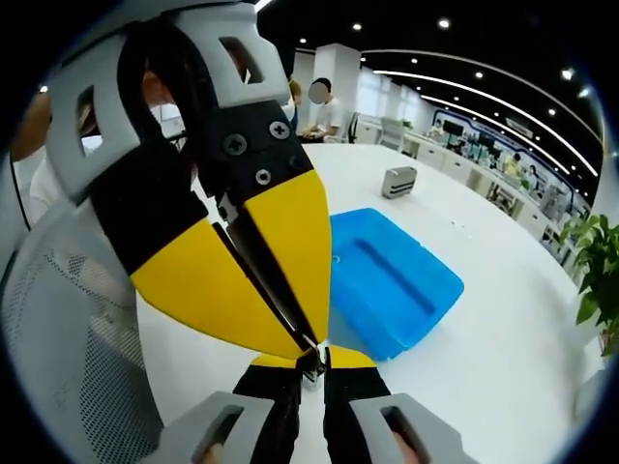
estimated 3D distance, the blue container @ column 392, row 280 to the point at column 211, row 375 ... 0.23 m
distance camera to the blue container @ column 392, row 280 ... 0.24 m
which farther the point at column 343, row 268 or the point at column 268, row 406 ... the point at column 343, row 268
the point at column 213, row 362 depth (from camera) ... 0.15 m
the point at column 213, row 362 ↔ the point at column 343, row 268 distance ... 0.18 m
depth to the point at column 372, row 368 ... 0.07 m
